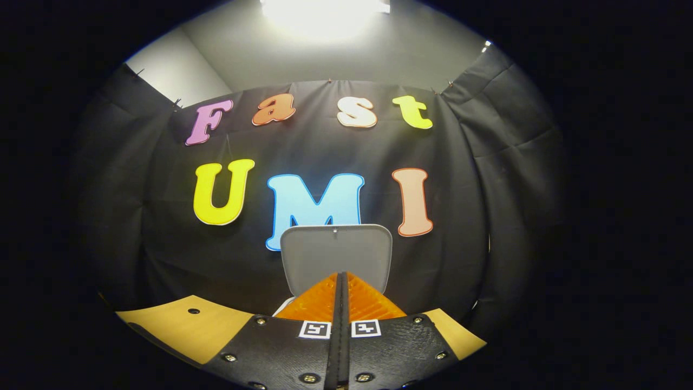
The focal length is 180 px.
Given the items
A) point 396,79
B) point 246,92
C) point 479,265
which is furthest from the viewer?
point 396,79

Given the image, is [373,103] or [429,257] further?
[373,103]

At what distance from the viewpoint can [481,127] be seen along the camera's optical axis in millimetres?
611

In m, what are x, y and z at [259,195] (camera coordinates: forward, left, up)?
(0.591, 0.318, 0.016)

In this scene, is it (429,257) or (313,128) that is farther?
(313,128)

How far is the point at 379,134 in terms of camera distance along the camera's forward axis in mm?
704

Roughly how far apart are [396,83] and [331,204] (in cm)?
102.0

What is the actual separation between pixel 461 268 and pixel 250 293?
899 millimetres

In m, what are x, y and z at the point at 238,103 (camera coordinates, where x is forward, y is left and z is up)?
(0.667, 0.574, 0.589)

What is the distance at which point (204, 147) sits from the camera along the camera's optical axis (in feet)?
1.895

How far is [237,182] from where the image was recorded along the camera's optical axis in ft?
1.931

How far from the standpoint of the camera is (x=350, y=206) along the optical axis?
612mm

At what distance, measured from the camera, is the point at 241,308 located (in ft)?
1.548

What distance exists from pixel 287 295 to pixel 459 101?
142.0cm

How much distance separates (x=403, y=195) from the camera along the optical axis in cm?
64.6

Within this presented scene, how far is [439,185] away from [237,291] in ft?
3.236

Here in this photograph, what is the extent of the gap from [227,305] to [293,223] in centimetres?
53.0

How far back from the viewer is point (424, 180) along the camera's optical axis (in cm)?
67.3

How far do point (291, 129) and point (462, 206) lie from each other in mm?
854

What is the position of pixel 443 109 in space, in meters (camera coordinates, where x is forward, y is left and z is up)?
(0.775, -0.593, 0.607)

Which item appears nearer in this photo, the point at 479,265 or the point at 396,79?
the point at 479,265

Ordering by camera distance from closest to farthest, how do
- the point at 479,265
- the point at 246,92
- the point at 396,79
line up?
the point at 479,265, the point at 246,92, the point at 396,79

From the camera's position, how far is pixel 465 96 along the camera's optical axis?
2.135ft
